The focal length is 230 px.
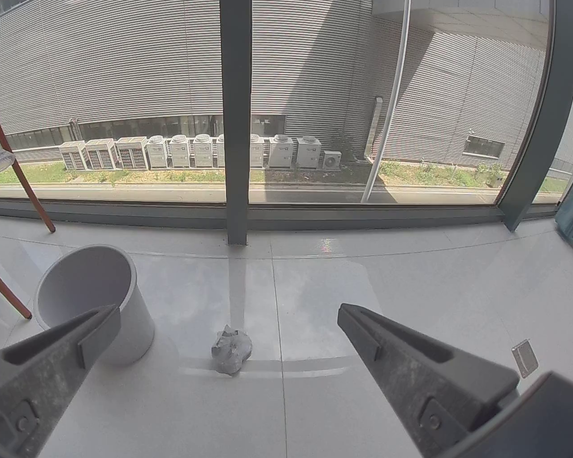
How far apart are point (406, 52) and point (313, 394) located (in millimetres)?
988

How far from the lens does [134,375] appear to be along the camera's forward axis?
17.13 inches

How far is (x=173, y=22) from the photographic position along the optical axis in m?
0.43

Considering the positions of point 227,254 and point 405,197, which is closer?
point 227,254

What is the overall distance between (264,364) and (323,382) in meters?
0.14

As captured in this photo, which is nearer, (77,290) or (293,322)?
(77,290)

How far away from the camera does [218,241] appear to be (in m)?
0.80

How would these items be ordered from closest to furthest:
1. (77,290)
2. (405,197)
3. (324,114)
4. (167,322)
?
(77,290) → (167,322) → (324,114) → (405,197)

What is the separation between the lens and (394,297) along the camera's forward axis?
724 mm

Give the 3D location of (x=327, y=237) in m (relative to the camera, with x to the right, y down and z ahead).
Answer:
(0.151, 0.034, 0.886)

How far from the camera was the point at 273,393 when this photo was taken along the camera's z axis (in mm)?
485

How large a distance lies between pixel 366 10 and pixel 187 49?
55.0cm

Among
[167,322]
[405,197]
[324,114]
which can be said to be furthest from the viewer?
[405,197]

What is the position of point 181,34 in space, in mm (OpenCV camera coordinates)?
(-266, -538, 464)

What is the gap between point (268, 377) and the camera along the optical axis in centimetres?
51.1

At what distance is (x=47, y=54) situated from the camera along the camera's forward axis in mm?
364

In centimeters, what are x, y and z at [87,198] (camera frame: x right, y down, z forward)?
(-84.8, -10.7, 76.3)

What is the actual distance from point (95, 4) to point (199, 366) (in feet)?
3.43

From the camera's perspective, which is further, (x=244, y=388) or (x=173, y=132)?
(x=173, y=132)

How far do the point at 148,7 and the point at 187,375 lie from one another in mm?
970

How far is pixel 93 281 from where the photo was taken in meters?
0.44

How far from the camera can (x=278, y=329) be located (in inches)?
23.84

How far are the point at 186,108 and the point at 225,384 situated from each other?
2.505ft
